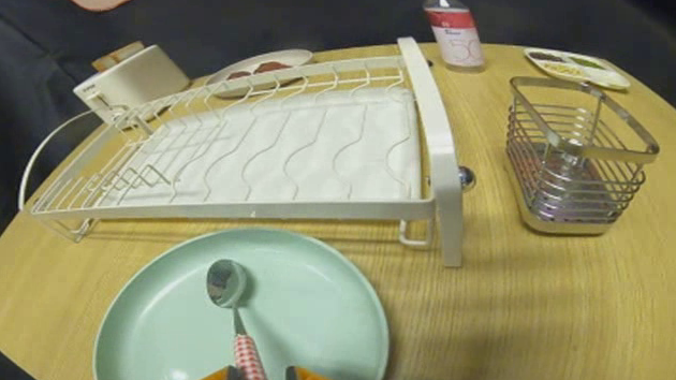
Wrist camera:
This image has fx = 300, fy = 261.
Operator: How much distance separates the camera from the white dish rack at pixel [281, 154]? Tell me briefly.
Robot: Roughly 0.332 m from the viewpoint.
Operator: Work out how far the spoon at pixel [225, 282] is from the camera's viewpoint. Tell me briefly.
Robot: 0.199 m or so.
Operator: Find the distance between the white holder at pixel [131, 78] and the white dish rack at pixel [281, 154]. Tell me briefly.
Robot: 0.428 m
Operator: Tell me the distance from the viewpoint to the pale green plate at pixel [324, 315]. Tell me briefly.
Robot: I'd estimate 0.189 m.
Operator: Report the depth value at the white holder at pixel [131, 78]. Tell me briefly.
Robot: About 0.490 m from the camera.
Operator: How distant is the pale green plate at pixel [324, 315] from the spoon at pixel [225, 282]? Tell me briefly.
Robot: They're about 0.077 m apart.
Operator: distance camera pixel [71, 35]
Tell me briefly.
Robot: The depth is 0.583 m.
Operator: How far away does pixel [381, 24] sit from the point where this was shot? Tell me briefly.
Robot: Looks like 0.573 m.
